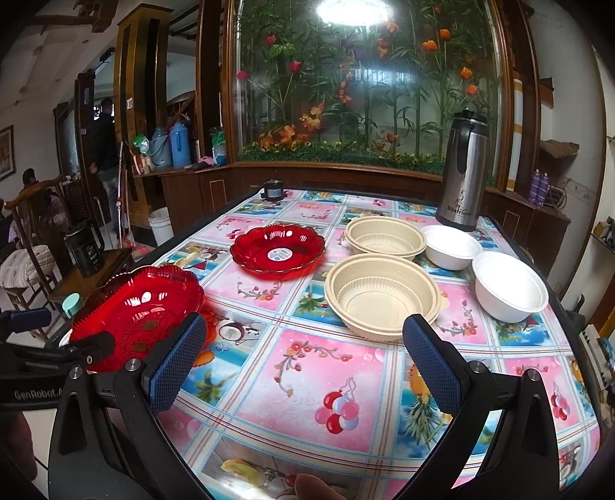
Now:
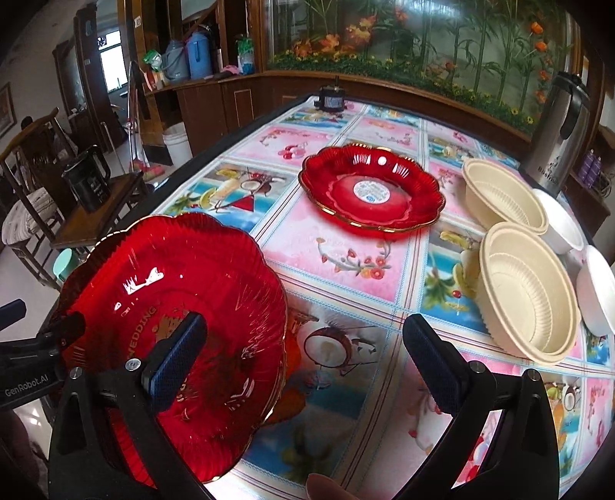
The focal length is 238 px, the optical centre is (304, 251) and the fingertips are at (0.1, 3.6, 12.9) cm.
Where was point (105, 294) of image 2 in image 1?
[108, 316]
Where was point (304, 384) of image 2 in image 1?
[215, 348]
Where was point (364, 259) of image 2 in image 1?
[262, 290]
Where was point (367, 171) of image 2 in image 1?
[281, 242]
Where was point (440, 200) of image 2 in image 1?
[321, 251]
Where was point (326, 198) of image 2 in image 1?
[245, 259]
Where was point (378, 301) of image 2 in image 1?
[266, 310]
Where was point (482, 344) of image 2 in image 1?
[340, 333]
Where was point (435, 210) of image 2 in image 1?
[314, 257]
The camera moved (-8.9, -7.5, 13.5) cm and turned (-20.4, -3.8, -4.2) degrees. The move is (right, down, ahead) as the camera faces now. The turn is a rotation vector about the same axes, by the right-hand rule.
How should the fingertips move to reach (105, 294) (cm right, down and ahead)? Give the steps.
Match in image 1: (108, 316)
Lens distortion: too large to triangulate
Estimated depth ≈ 16.0 cm
Right of the camera ≈ -18.5 cm
Down from the camera ≈ 4.0 cm
Offset = (right, down, depth) - fingertips = (-18.5, 4.0, 16.0) - (0.1, 3.6, 12.9) = (-18.6, 0.4, 3.1) cm
Would closing now pinch that exact spot? no
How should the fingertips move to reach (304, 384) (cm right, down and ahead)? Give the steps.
Match in image 1: (215, 348)
Lens distortion: large, but it mostly cancels out here
Without the rotation = (215, 348) rotated by (20.4, 3.8, 4.2) degrees = (235, 252)
Disparity in y = 252 - 384 = -132 px
Pixels from centre = 252 - 251 = 1 px
Depth = (focal length × move down - pixels from centre × move ahead) / disparity = (238 × (-7.5) - 1 × 13.5) / (-132) = (-1785 - 13.5) / (-132) = -1798.5 / (-132) = 13.6 cm
Right of the camera ≈ 0.0 cm
Down from the camera ≈ 8.6 cm
Offset = (right, down, depth) - fingertips = (0.0, 8.6, 13.6) - (0.1, 3.6, 12.9) = (-0.1, 5.0, 0.7) cm
Would closing now pinch that exact spot? no
